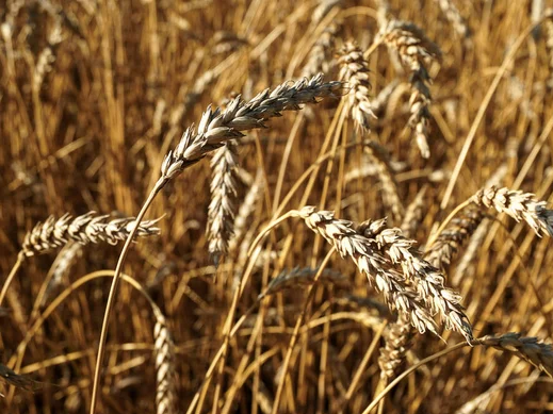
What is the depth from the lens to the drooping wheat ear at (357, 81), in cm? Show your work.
Edge pixels: (349, 41), (363, 133)
Physical size across the line of sight ≈ 4.8 cm
Size in the image = √((363 - 349)² + (133 - 41)²) = 93 px
Focal length ≈ 1340 px
Depth = focal length · physical size / size in the image = 1340 · 4.8 / 93 = 69.2 cm
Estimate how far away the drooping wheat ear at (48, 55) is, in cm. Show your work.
Edge pixels: (60, 24), (33, 89)
Physical size across the line of sight ≈ 5.2 cm
Size in the image = √((60 - 33)² + (89 - 24)²) = 70 px
Depth = focal length · physical size / size in the image = 1340 · 5.2 / 70 = 99.5 cm
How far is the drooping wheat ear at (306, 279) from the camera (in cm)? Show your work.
Edge pixels: (257, 296), (348, 283)
Physical size across the line of sight ≈ 4.9 cm
Size in the image = √((348 - 257)² + (296 - 283)²) = 92 px
Depth = focal length · physical size / size in the image = 1340 · 4.9 / 92 = 71.4 cm
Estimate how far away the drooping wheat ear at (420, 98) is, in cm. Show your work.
Edge pixels: (387, 22), (429, 157)
Physical size across the line of sight ≈ 7.6 cm
Size in the image = √((429 - 387)² + (157 - 22)²) = 141 px
Depth = focal length · physical size / size in the image = 1340 · 7.6 / 141 = 72.2 cm
